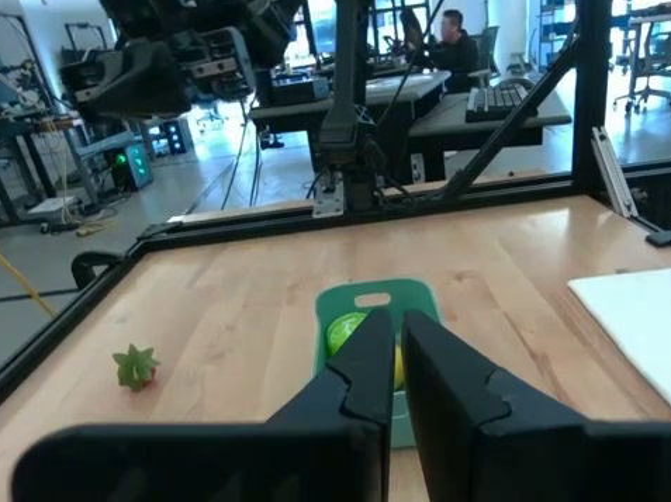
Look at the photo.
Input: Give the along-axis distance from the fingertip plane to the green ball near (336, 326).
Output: ~0.252 metres.
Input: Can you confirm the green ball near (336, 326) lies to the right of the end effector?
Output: No.
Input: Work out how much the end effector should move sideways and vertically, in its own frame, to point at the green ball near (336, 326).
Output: 0.030 metres to the left, 0.139 metres down.
